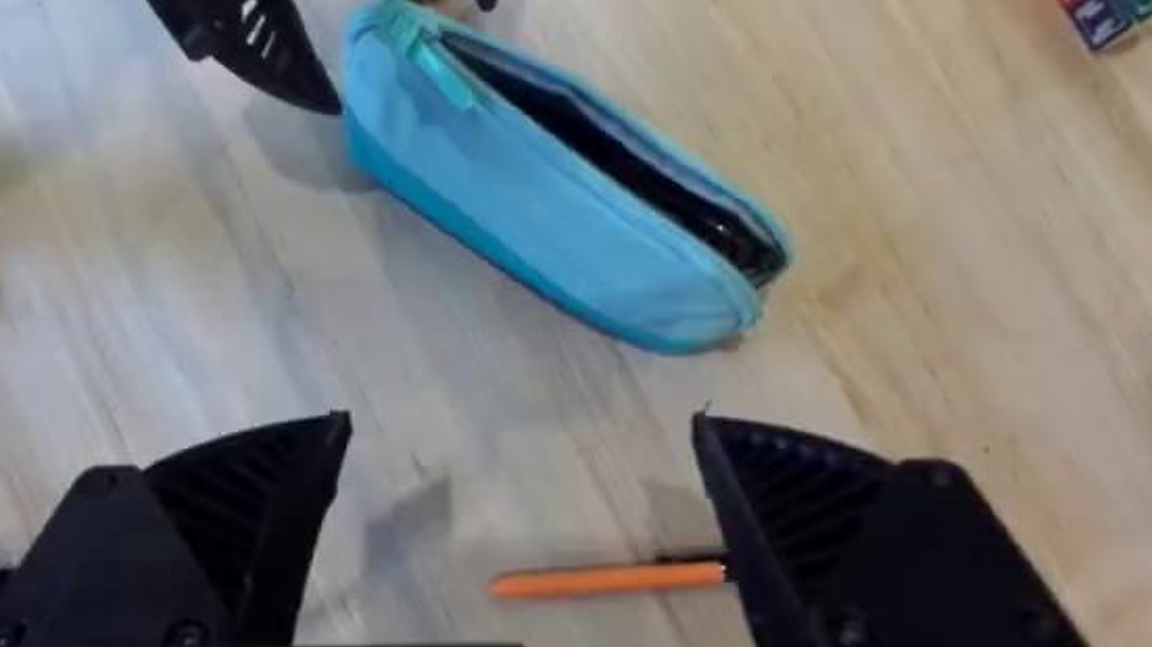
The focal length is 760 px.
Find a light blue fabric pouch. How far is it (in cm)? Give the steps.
Position in the image: (493, 142)
Opposite edges: (347, 46), (755, 319)
Size in pixels = sqrt((755 - 347)^2 + (319 - 46)^2) = 491 px
True size: about 23.1 cm
Depth = focal length * true size / size in pixels = 760 * 23.1 / 491 = 35.8 cm
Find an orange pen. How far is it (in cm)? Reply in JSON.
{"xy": [698, 570], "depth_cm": 37.2}
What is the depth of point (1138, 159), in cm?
41.8
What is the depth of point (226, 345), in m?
0.398
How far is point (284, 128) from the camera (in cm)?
41.7
